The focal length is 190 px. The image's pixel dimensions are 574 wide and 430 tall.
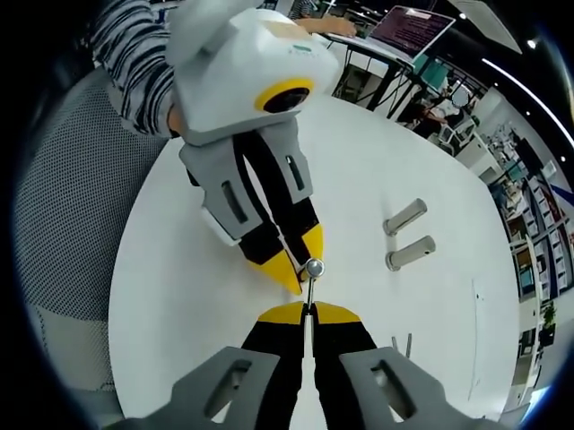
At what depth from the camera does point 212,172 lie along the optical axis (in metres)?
0.096

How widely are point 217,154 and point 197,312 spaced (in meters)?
0.133

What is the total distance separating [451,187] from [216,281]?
1.804 ft

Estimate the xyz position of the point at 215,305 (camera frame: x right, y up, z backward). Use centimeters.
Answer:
(-7.4, -7.6, -14.6)

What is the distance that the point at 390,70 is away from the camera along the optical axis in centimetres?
47.5

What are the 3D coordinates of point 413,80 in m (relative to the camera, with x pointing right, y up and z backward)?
(1.036, 1.264, -1.130)

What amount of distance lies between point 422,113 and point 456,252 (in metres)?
2.171

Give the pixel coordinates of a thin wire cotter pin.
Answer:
(309, 288)

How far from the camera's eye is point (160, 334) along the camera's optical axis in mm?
114

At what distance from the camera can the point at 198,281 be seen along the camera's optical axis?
150 mm

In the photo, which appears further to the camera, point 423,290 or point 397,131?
point 397,131

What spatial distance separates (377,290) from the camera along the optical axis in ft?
0.634

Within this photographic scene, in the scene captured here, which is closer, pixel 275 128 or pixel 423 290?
pixel 275 128

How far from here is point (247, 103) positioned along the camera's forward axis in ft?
0.217

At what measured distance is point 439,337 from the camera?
0.180 m

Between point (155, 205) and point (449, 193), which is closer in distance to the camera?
point (155, 205)

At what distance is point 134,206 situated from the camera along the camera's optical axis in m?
0.159

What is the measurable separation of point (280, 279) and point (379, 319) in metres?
0.136
